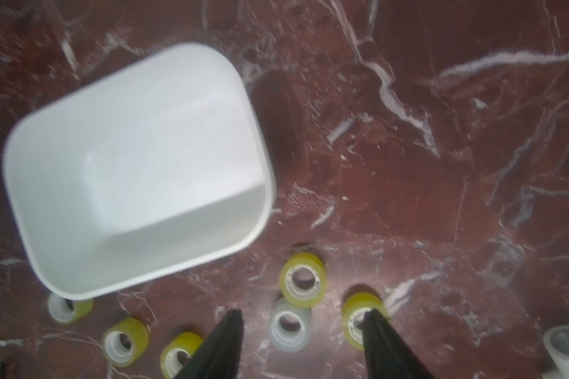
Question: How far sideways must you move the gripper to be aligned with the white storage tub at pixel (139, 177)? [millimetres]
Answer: Left by 192 mm

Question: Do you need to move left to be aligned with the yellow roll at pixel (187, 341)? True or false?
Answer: True

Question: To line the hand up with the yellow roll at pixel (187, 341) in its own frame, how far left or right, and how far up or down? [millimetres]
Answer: Left by 132 mm / down by 167 mm

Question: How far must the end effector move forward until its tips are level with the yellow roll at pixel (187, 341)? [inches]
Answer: About 3.7 in

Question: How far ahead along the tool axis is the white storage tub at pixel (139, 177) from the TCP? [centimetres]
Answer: About 17.6 cm

